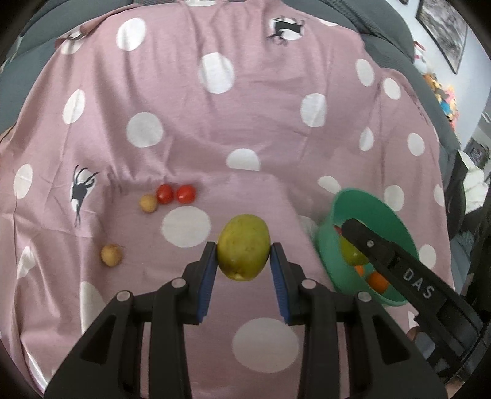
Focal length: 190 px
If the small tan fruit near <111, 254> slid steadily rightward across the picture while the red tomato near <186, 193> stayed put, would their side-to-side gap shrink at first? yes
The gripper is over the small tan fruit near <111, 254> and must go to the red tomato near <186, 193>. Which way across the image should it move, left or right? right
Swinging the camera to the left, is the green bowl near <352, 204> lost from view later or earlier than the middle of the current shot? earlier
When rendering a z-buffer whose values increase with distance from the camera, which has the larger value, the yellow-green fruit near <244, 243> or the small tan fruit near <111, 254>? the small tan fruit
